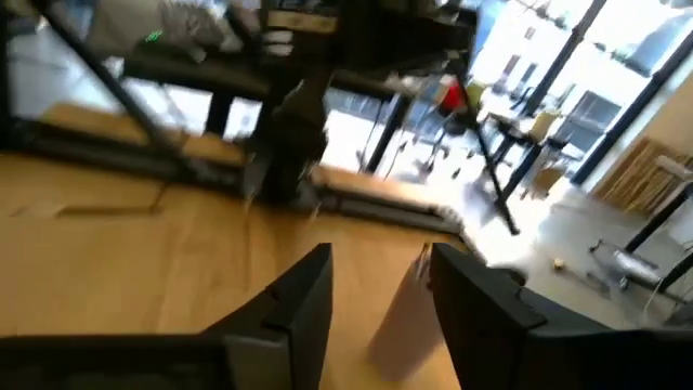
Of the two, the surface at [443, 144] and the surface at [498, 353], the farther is the surface at [443, 144].
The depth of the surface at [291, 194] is 56 cm.
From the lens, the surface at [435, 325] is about 32 cm away.
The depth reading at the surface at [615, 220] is 447 cm.
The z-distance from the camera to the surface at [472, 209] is 306 cm.
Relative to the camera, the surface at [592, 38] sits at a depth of 381 cm.
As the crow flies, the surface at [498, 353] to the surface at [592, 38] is 487 cm.
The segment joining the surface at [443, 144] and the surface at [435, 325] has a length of 360 cm.
